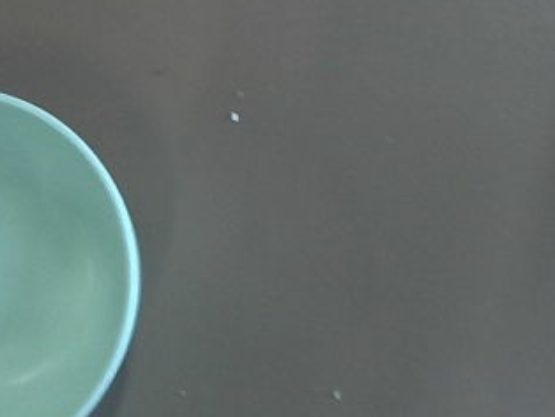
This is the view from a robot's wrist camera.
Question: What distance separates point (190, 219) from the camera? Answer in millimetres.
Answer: 332 mm

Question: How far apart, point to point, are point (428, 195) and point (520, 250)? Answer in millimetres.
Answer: 41 mm

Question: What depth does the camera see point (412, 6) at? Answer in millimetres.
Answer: 328 mm

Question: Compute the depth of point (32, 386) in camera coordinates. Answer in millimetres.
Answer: 321 mm

